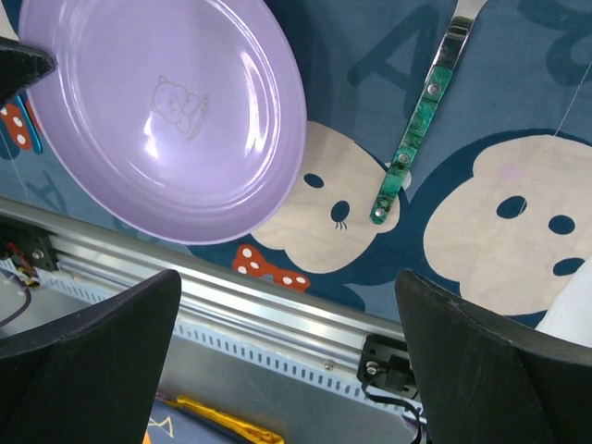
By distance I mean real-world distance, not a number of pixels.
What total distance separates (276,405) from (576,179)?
1.400ft

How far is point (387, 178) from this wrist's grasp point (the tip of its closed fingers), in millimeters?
129

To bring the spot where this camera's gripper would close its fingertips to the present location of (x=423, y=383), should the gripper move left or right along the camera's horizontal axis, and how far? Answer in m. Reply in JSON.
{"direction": "right", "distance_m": 0.046}

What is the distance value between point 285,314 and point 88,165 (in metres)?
0.230

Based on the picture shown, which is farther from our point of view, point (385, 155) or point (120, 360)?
point (385, 155)

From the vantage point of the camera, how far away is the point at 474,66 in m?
0.198

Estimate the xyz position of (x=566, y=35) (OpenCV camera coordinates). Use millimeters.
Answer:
(134, -94, 178)

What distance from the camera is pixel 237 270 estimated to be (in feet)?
1.201

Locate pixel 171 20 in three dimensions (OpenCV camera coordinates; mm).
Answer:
(-80, -132, 232)

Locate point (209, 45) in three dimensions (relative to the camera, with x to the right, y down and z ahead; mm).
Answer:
(-56, -117, 234)

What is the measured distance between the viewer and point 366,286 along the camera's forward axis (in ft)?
1.032

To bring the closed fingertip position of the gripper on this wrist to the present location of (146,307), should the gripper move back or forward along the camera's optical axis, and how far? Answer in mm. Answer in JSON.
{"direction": "back", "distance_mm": 36}

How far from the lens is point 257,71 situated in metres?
0.230

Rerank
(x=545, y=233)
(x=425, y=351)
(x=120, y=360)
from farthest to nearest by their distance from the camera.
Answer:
(x=545, y=233) > (x=425, y=351) > (x=120, y=360)

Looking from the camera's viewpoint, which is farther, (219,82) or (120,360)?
(219,82)

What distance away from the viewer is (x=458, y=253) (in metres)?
0.266

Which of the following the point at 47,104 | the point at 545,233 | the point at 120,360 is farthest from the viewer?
the point at 47,104

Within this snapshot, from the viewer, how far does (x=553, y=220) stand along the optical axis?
0.229 m

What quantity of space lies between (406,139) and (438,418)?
0.168 metres

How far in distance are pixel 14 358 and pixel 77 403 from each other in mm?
23

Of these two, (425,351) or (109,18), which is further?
(109,18)

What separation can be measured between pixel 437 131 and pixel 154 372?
7.95 inches

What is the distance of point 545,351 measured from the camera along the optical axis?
0.068 meters

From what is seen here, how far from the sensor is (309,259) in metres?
0.320

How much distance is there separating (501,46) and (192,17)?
0.181m

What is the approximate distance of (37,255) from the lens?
18.40 inches

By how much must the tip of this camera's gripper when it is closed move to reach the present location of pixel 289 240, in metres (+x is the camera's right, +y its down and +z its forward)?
(-0.001, -0.007, 0.167)
